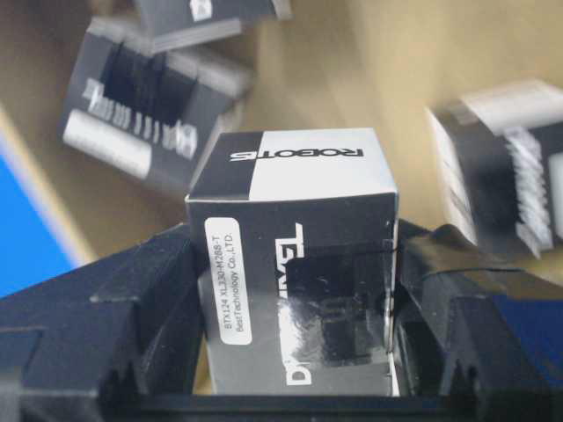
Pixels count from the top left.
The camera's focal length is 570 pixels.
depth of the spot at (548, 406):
7.7 centimeters.
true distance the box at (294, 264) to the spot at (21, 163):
13.5 centimeters.
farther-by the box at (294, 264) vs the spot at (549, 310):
4.1 centimeters.
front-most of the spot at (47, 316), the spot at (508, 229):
The spot at (47, 316).
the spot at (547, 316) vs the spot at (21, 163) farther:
The spot at (21, 163).
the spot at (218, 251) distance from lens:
12.6 centimeters.
